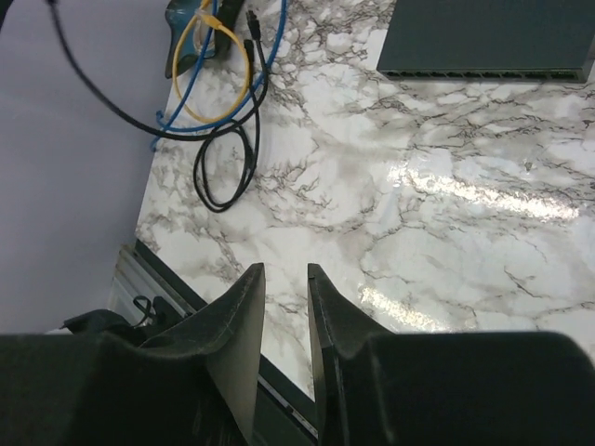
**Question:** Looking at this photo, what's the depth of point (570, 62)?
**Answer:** 23.2 cm

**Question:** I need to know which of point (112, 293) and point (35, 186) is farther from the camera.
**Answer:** Point (112, 293)

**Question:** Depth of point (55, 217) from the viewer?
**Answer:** 63.8 cm

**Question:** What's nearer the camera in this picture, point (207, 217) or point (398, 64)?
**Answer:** Point (398, 64)

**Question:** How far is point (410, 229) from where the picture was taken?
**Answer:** 32.0 cm

